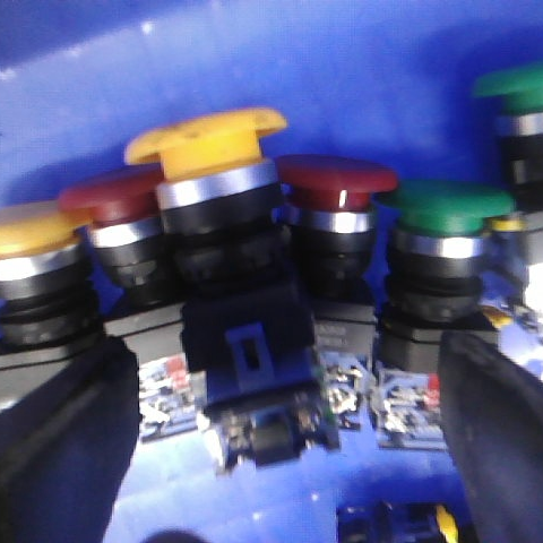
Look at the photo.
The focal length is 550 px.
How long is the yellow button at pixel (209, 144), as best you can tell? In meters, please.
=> about 0.038 m
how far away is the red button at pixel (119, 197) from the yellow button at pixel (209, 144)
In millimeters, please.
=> about 34 mm
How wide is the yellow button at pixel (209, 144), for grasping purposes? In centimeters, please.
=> about 1.3 cm
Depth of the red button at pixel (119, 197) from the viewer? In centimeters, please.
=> about 14.7 cm
